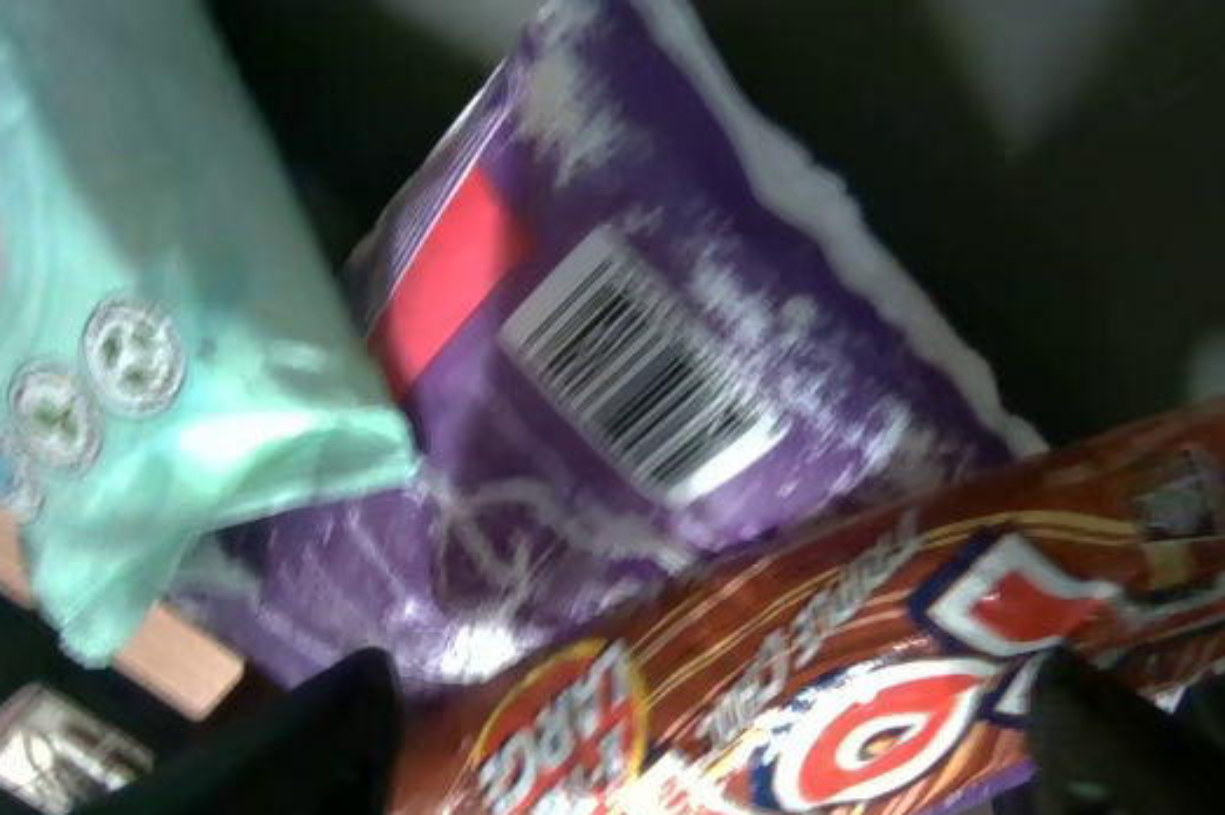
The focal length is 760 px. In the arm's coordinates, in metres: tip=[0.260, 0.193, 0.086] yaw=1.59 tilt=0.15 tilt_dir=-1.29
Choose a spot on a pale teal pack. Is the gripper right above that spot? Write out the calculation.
Pale teal pack: pixel (118, 305)
Spot straight below the gripper: (708, 664)
Error right in the picture ≈ -0.079 m
Error up in the picture ≈ 0.042 m
Picture right, in the arm's axes = (cos(yaw), sin(yaw)) = (cos(1.59), sin(1.59)) = (-0.019, 1.000)
Picture up, in the arm's axes = (-sin(yaw), cos(yaw)) = (-1.000, -0.019)
Move = error right × picture right + error up × picture up = -0.079 × (-0.019, 1.000) + 0.042 × (-1.000, -0.019) = (-0.040, -0.080) m
New position = tip + move = (0.260, 0.193) + (-0.040, -0.080) = (0.220, 0.113) m
Distance to move = √((-0.040)² + (-0.080)²) = 0.089 m
Lined up (within 0.02 m)? 0.089 ≥ 0.02, so no
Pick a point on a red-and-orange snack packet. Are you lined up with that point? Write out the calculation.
Red-and-orange snack packet: pixel (895, 668)
Spot straight below the gripper: (708, 664)
Error right in the picture ≈ 0.024 m
Error up in the picture ≈ 0.002 m
Picture right, in the arm's axes = (cos(yaw), sin(yaw)) = (cos(1.59), sin(1.59)) = (-0.019, 1.000)
Picture up, in the arm's axes = (-sin(yaw), cos(yaw)) = (-1.000, -0.019)
Move = error right × picture right + error up × picture up = 0.024 × (-0.019, 1.000) + 0.002 × (-1.000, -0.019) = (-0.002, 0.024) m
New position = tip + move = (0.260, 0.193) + (-0.002, 0.024) = (0.258, 0.217) m
Distance to move = √((-0.002)² + 0.024²) = 0.024 m
Lined up (within 0.02 m)? 0.024 ≥ 0.02, so no
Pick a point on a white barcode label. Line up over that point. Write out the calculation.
White barcode label: pixel (635, 373)
Spot straight below the gripper: (708, 664)
Error right in the picture ≈ -0.011 m
Error up in the picture ≈ 0.033 m
Picture right, in the arm's axes = (cos(yaw), sin(yaw)) = (cos(1.59), sin(1.59)) = (-0.019, 1.000)
Picture up, in the arm's axes = (-sin(yaw), cos(yaw)) = (-1.000, -0.019)
Move = error right × picture right + error up × picture up = -0.011 × (-0.019, 1.000) + 0.033 × (-1.000, -0.019) = (-0.033, -0.012) m
New position = tip + move = (0.260, 0.193) + (-0.033, -0.012) = (0.227, 0.181) m
Distance to move = √((-0.033)² + (-0.012)²) = 0.035 m
Already lined up (within 0.02 m)? 0.035 ≥ 0.02, so no
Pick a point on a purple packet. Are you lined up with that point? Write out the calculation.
Purple packet: pixel (729, 305)
Spot straight below the gripper: (708, 664)
Error right in the picture ≈ 0.000 m
Error up in the picture ≈ 0.042 m
Picture right, in the arm's axes = (cos(yaw), sin(yaw)) = (cos(1.59), sin(1.59)) = (-0.019, 1.000)
Picture up, in the arm's axes = (-sin(yaw), cos(yaw)) = (-1.000, -0.019)
Move = error right × picture right + error up × picture up = 0.000 × (-0.019, 1.000) + 0.042 × (-1.000, -0.019) = (-0.042, -0.001) m
New position = tip + move = (0.260, 0.193) + (-0.042, -0.001) = (0.218, 0.192) m
Distance to move = √((-0.042)² + (-0.001)²) = 0.042 m
Lined up (within 0.02 m)? 0.042 ≥ 0.02, so no
